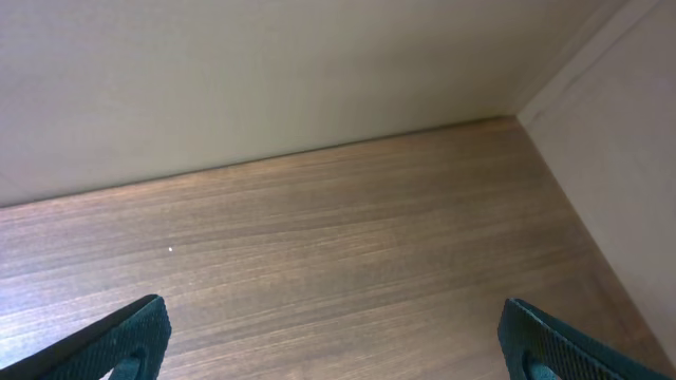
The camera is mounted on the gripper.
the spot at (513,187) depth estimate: 0.566m
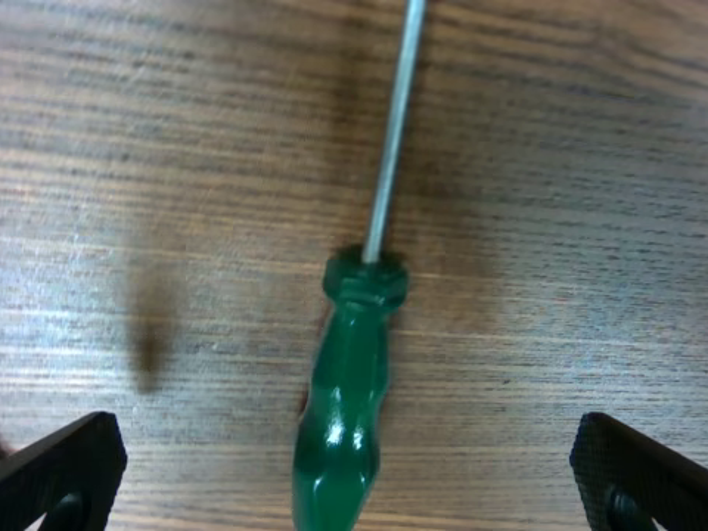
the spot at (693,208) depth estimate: 0.100m
